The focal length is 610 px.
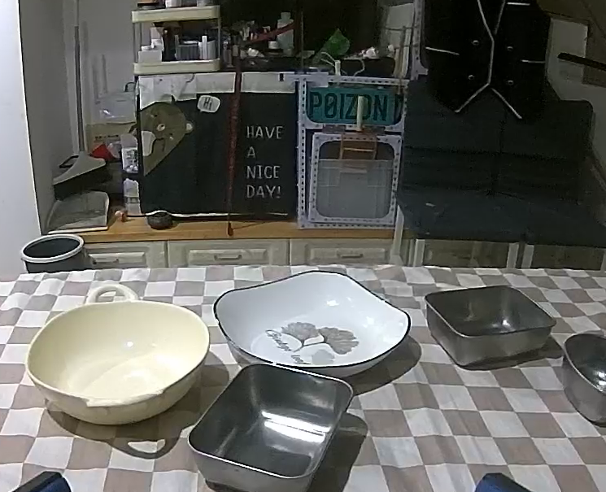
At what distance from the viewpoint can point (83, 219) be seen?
93.34 inches

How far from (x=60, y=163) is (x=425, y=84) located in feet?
4.945

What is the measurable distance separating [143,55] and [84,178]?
602mm

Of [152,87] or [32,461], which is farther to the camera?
[152,87]

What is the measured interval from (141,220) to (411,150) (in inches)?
42.92

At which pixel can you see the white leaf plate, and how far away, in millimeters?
(311, 329), 686 millimeters

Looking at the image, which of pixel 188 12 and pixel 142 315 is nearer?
pixel 142 315

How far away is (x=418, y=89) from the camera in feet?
7.001

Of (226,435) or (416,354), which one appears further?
(416,354)

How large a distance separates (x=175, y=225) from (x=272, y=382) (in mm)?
1898

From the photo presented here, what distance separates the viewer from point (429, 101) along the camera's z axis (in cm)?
214.5

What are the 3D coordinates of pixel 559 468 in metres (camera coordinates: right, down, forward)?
(0.230, 0.189, 0.479)

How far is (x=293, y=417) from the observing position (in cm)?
53.4

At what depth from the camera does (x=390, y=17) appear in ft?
7.731

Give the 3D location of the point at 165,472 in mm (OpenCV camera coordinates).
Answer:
(-112, 184, 464)

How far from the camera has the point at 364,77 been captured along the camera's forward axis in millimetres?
2178

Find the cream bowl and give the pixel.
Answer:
(117, 360)

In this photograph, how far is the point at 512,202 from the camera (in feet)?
7.308

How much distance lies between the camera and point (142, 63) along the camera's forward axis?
7.105 feet
